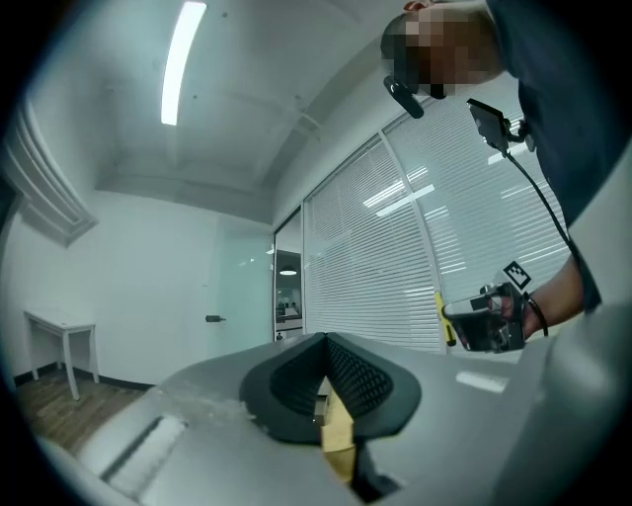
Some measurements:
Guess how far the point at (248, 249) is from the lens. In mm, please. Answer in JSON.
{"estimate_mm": 2027}
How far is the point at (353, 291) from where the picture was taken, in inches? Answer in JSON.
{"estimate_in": 39.2}
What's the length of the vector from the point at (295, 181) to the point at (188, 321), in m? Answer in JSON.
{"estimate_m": 2.263}
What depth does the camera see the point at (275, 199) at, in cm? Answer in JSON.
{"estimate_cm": 256.2}
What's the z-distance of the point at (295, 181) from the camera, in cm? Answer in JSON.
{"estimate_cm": 196.6}
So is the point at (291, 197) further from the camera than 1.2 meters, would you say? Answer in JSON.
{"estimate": true}
